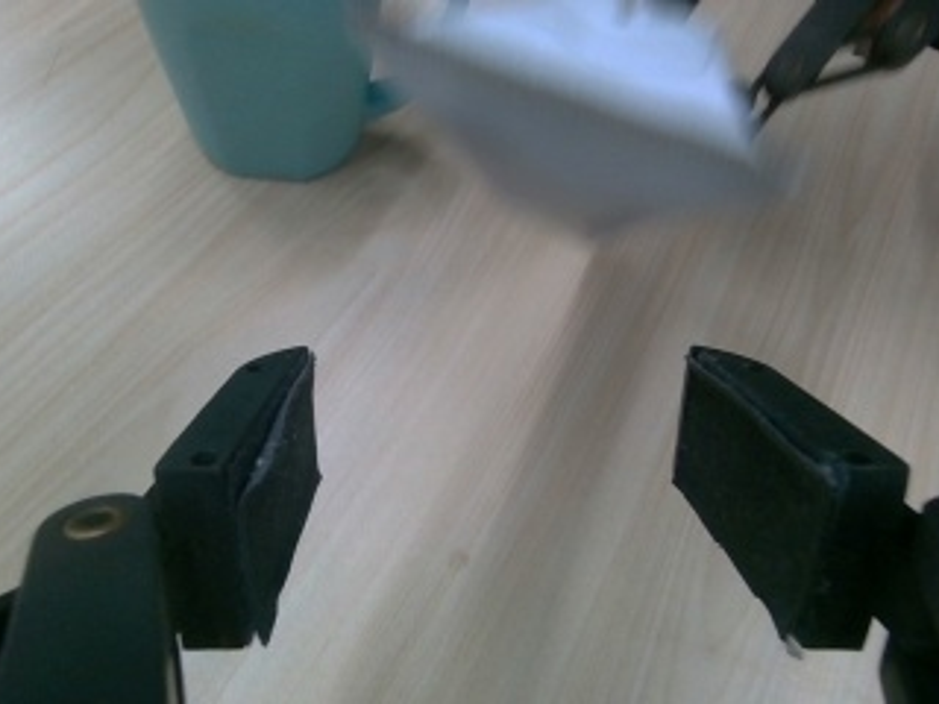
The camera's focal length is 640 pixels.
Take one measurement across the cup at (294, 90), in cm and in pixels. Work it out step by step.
True size ≈ 7.9 cm
Opposite edges: (174, 90), (382, 90)
Apparent size = 382 - 174 = 208 px
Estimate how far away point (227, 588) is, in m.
0.070
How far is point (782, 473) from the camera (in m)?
0.074
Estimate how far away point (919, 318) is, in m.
0.271
